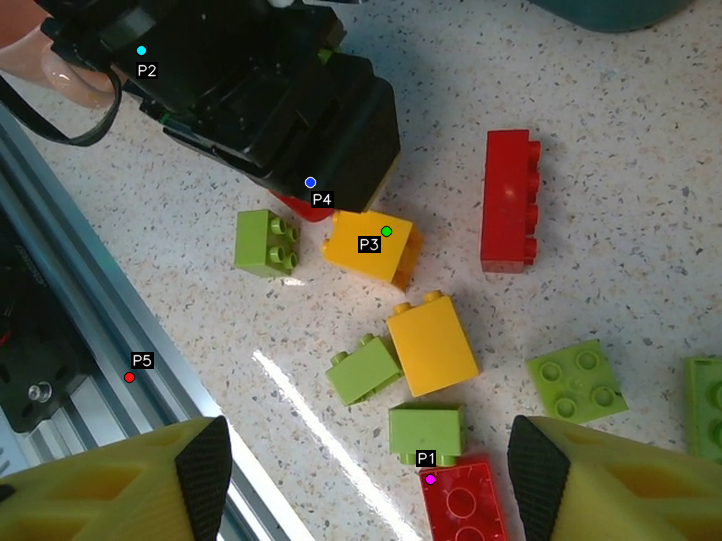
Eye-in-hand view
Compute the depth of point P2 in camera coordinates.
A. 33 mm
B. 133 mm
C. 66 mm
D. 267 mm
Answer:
B.
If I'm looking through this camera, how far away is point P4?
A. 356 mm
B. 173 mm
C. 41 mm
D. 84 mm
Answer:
B.
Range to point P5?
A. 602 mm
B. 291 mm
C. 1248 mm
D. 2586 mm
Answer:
B.
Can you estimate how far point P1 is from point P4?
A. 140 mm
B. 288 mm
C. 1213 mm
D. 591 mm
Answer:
A.
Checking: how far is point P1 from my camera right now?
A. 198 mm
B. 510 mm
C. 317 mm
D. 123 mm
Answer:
A.
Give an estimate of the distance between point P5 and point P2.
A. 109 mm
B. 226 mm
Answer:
B.
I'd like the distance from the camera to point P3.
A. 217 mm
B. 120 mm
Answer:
A.
